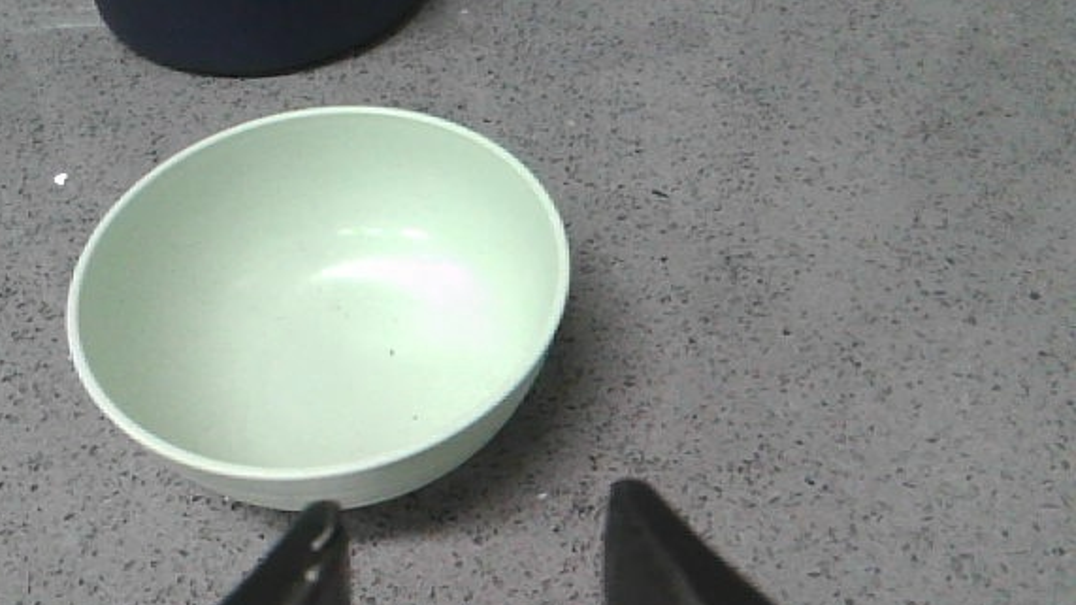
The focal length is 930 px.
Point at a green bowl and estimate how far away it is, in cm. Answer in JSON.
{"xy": [315, 310], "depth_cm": 31.3}
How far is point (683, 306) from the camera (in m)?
0.311
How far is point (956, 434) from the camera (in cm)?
27.4
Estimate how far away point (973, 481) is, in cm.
26.4
